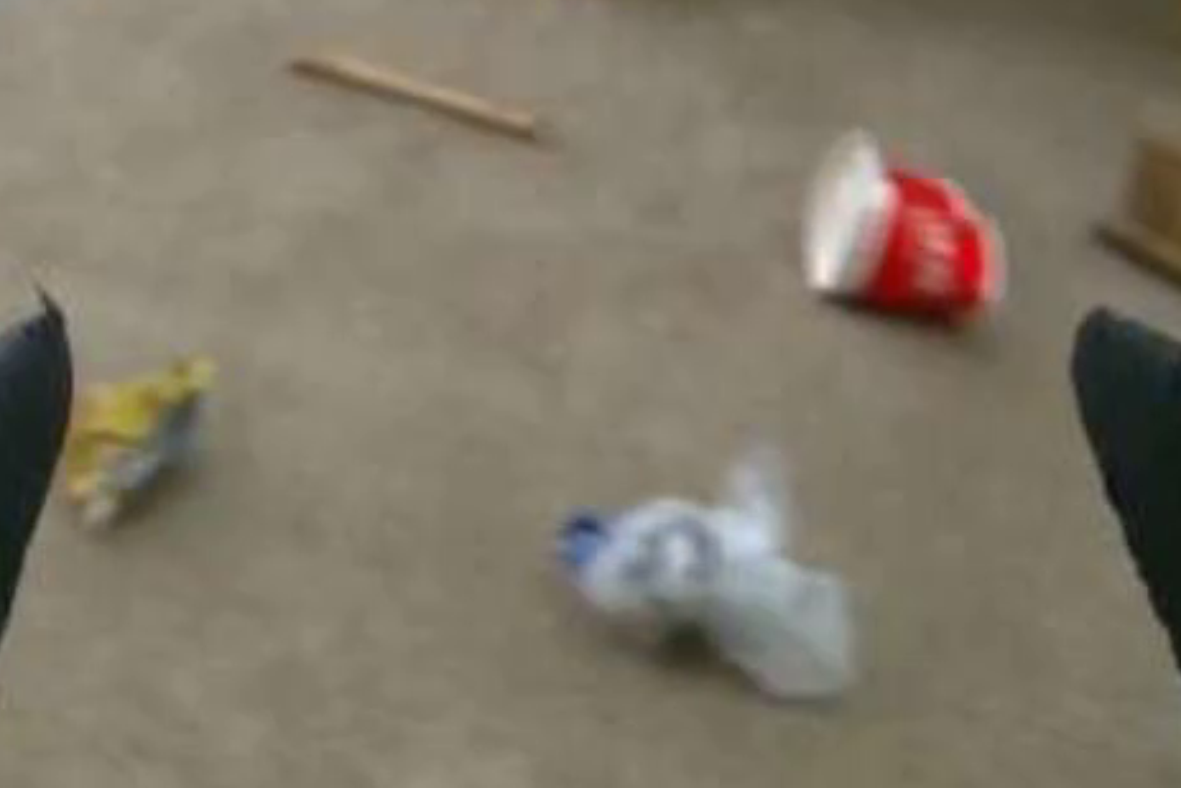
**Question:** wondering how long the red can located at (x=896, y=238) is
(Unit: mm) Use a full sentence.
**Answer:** In real life, the red can located at (x=896, y=238) is about 144 millimeters long.

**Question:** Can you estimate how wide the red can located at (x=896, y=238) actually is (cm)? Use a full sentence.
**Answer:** The red can located at (x=896, y=238) is approximately 9.7 centimeters in width.

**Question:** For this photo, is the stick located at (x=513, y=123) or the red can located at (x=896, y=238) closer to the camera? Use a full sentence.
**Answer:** Of the red can located at (x=896, y=238) and the stick located at (x=513, y=123), the one nearer the lens is the red can.

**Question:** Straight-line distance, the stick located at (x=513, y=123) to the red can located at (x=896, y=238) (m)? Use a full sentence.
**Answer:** As the crow flies, the stick located at (x=513, y=123) to the red can located at (x=896, y=238) is 0.348 meters.

